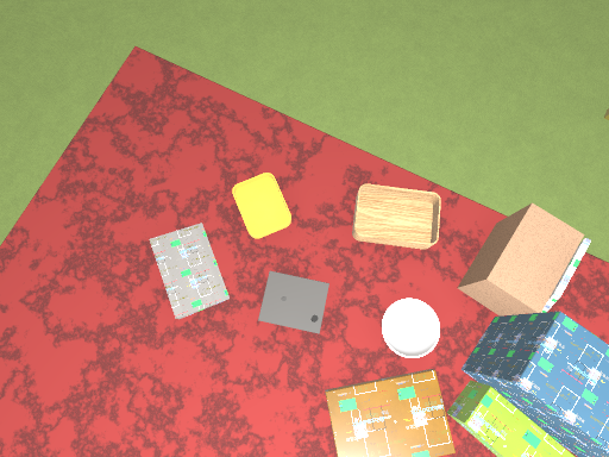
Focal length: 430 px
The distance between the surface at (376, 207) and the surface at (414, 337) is 22.1 centimetres.
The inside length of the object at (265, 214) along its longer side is 9.5 centimetres.
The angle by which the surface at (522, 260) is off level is 0°.
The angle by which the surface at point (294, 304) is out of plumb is 90°.
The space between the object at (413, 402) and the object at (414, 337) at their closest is 2.2 centimetres.
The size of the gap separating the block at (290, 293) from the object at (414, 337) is 9.2 centimetres.
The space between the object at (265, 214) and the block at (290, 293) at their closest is 6.1 centimetres.
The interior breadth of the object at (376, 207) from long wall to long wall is 8.4 centimetres.
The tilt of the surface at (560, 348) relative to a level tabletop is 0°.
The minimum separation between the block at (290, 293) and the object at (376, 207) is 8.9 centimetres.
